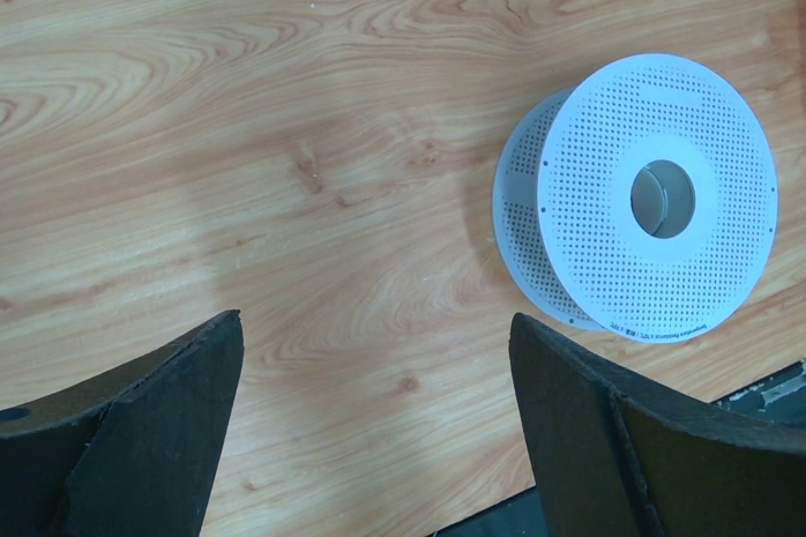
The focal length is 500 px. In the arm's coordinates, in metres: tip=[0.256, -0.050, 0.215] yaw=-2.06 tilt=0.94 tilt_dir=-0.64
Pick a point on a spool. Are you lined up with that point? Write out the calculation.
Spool: at (631, 248)
Spot straight below the gripper: (315, 297)
Offset right in the image ≈ 0.206 m
Offset up in the image ≈ 0.036 m
Image right, in the arm's axes = (cos(yaw), sin(yaw)) = (cos(-2.06), sin(-2.06)) = (-0.470, -0.883)
Image up, in the arm's axes = (-sin(yaw), cos(yaw)) = (0.883, -0.470)
Move = offset right * image right + offset up * image up = 0.206 * (-0.470, -0.883) + 0.036 * (0.883, -0.470) = (-0.065, -0.199) m
Target = tip + move = (0.256, -0.050) + (-0.065, -0.199) = (0.191, -0.249) m
Length of the move = sqrt((-0.065)^2 + (-0.199)^2) = 0.209 m
Lined up (within 0.02 m)? 0.209 >= 0.02, so no
